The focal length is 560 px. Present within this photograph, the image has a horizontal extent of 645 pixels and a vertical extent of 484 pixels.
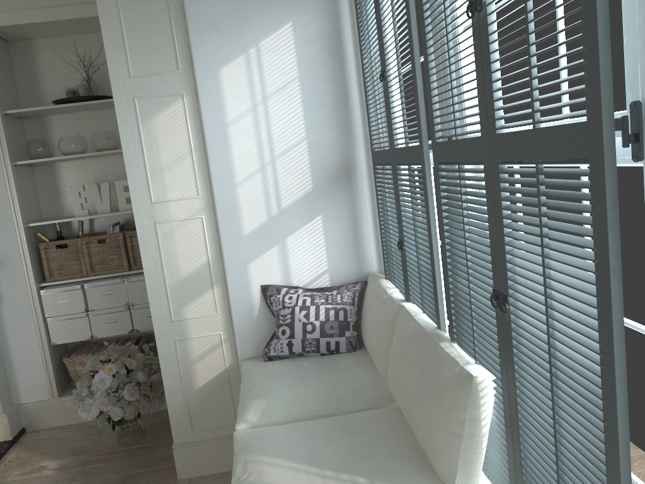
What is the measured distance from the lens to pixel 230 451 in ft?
9.73

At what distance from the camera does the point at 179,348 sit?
2875 mm

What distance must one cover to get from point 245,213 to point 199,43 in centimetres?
84

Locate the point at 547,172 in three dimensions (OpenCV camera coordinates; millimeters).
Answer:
(415, -128, 1029)

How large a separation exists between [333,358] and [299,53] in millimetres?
1474

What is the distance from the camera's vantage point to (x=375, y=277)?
2.75 m

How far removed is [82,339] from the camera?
374 cm

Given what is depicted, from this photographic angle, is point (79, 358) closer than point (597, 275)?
No

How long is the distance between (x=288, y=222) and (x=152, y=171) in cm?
71

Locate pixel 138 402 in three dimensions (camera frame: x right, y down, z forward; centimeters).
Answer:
(-106, 92, 322)

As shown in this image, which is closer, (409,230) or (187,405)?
(409,230)

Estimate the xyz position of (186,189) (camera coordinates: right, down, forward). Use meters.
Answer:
(-0.67, -0.26, 2.77)

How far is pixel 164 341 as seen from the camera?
286 centimetres

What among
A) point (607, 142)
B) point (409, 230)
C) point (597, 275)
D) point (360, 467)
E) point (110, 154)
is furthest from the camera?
point (110, 154)

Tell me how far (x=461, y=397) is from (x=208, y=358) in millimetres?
1725

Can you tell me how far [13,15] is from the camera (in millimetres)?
3460

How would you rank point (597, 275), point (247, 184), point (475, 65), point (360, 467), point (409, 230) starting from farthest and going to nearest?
point (247, 184) → point (409, 230) → point (360, 467) → point (475, 65) → point (597, 275)

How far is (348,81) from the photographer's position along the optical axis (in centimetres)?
275

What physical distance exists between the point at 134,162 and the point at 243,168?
1.74 feet

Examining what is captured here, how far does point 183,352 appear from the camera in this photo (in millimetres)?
2879

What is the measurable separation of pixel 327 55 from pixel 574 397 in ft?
6.92

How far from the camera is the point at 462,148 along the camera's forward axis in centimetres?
144

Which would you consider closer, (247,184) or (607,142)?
(607,142)
